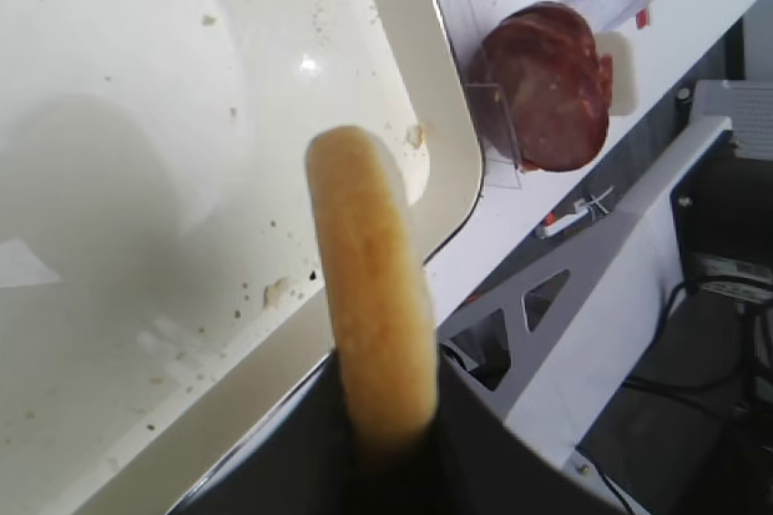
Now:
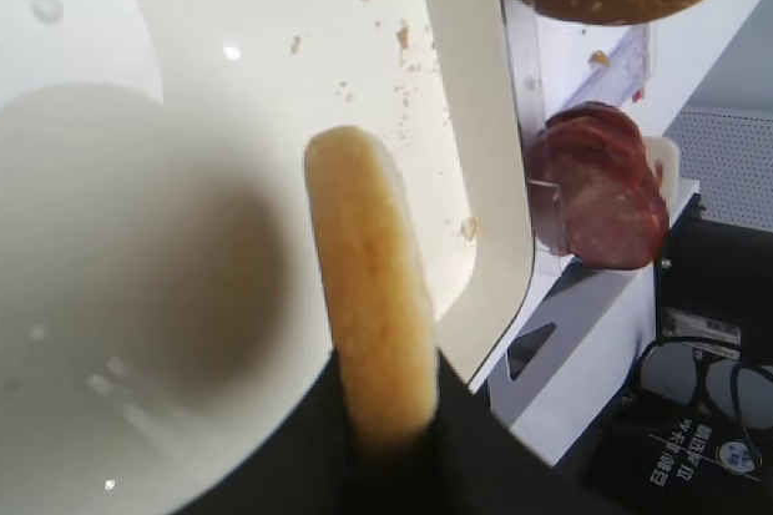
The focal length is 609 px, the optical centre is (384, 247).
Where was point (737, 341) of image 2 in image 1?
[770, 281]
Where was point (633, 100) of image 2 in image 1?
[638, 26]
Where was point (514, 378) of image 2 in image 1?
[531, 330]
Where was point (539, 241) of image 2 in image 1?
[495, 149]
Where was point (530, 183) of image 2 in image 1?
[469, 83]
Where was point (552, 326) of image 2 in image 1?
[566, 273]
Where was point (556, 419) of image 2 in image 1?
[582, 375]
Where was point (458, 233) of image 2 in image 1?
[403, 140]
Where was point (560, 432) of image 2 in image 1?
[589, 390]
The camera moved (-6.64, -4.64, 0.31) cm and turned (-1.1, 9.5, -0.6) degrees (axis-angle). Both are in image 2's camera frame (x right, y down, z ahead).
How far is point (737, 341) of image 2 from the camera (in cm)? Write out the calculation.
In image 1: (770, 281)
Lens distortion: small
Without the rotation = (770, 281) rotated by (1.1, -9.5, 0.6) degrees = (640, 270)
Parallax in x = 640 − 737 = -97 px
Pixels from centre = 640 − 384 = 256 px
Depth = (focal length × move right − pixels from centre × move ahead) ÷ parallax = (609 × (-6.64) − 256 × 0.31) ÷ (-97) = (-4043.76 − 79.36) ÷ (-97) = -4123.12 ÷ (-97) = 42.5 cm
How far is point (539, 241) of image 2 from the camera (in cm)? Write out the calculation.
In image 1: (495, 149)
Lens distortion: small
Without the rotation = (495, 149) rotated by (1.1, -9.5, 0.6) degrees = (394, 139)
Parallax in x = 394 − 539 = -145 px
Pixels from centre = 394 − 384 = 10 px
Depth = (focal length × move right − pixels from centre × move ahead) ÷ parallax = (609 × (-6.64) − 10 × 0.31) ÷ (-145) = (-4043.76 − 3.1) ÷ (-145) = -4046.86 ÷ (-145) = 27.9 cm
